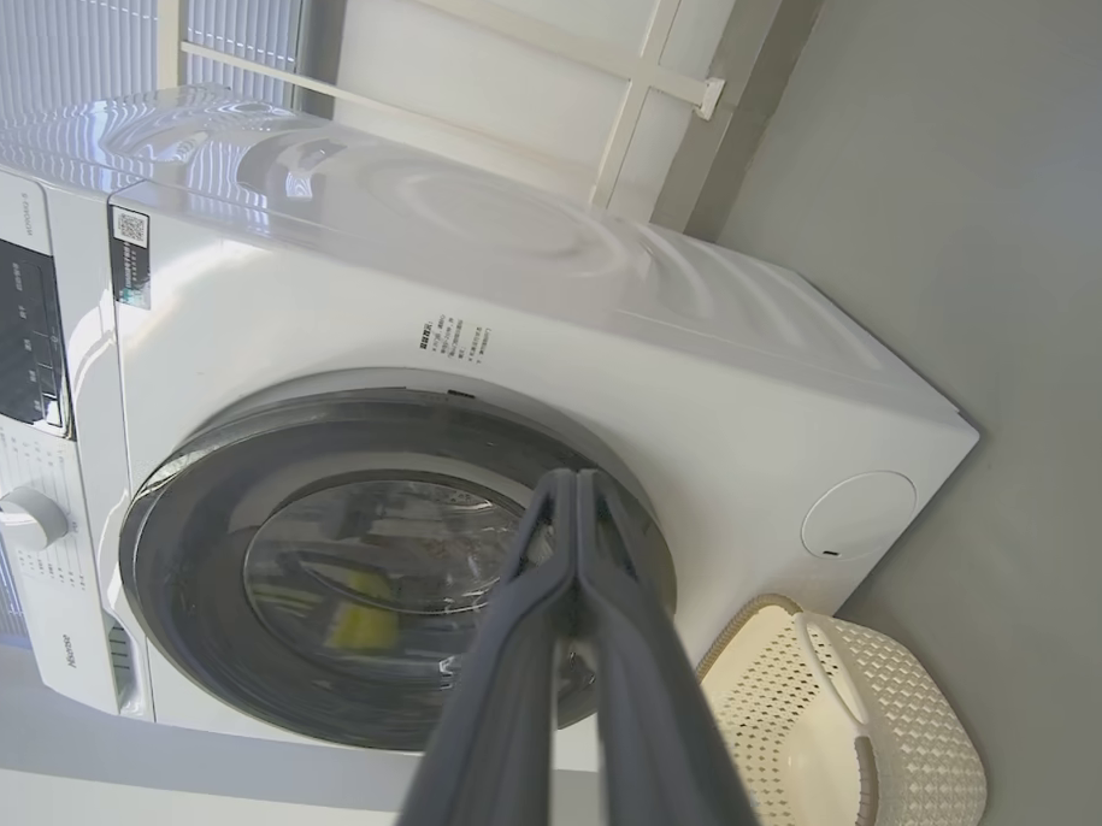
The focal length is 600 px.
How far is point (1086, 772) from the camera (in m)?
0.38
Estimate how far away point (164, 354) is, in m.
0.40
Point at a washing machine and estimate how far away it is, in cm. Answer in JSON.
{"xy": [308, 334], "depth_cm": 39.9}
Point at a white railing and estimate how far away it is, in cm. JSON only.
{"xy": [635, 65], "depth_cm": 106.5}
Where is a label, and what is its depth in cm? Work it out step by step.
Location: (131, 225)
Endpoints: (130, 210), (130, 305)
Size in the image = 305 − 210 = 95 px
Real size ≈ 6.2 cm
Depth = focal length × real size / size in the image = 600 × 6.2 / 95 = 39.2 cm
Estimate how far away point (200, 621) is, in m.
0.51
